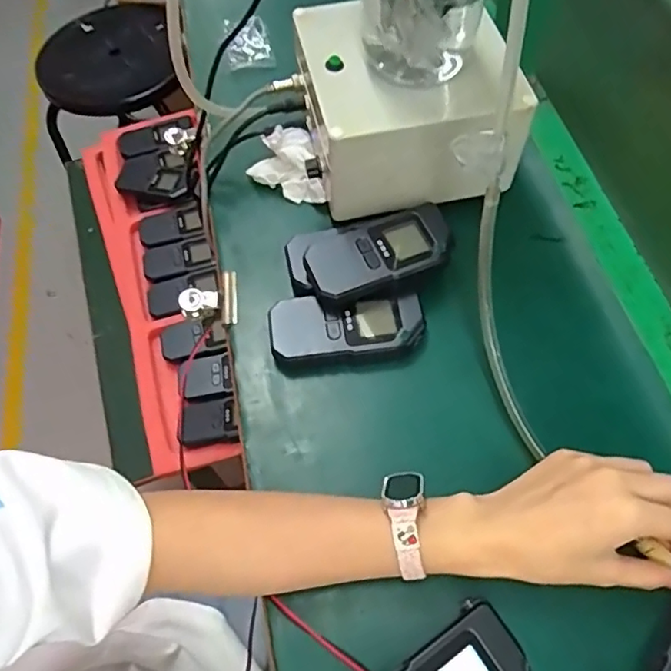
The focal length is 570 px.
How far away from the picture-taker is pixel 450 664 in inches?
12.71

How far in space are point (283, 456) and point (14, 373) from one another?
1.071 meters

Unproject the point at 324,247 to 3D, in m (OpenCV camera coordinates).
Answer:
(-0.008, -0.069, 0.447)

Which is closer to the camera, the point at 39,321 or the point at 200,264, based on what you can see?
the point at 200,264

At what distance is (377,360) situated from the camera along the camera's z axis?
0.438 m

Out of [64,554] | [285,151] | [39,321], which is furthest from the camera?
[39,321]

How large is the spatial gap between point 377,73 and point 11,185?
4.645 ft

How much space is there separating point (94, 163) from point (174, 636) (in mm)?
700

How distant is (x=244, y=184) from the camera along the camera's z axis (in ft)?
1.748

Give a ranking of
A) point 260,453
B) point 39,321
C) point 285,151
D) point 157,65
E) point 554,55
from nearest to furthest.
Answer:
point 260,453 → point 285,151 → point 554,55 → point 157,65 → point 39,321

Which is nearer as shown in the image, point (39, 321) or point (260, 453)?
point (260, 453)

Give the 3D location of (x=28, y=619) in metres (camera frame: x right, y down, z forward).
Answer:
(-0.137, 0.126, 0.260)

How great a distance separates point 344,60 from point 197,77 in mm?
290

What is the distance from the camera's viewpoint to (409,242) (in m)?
0.441

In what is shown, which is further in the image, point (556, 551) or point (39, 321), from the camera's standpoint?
point (39, 321)

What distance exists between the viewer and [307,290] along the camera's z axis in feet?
1.472

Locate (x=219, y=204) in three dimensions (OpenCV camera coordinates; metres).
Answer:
(-0.106, -0.120, 0.524)

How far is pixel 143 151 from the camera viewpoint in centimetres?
85.6

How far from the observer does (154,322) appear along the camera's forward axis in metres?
0.731

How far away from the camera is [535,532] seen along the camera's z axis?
32.7 cm

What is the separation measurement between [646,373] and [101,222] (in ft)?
2.418

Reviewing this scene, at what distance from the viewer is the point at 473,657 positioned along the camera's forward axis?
1.068ft
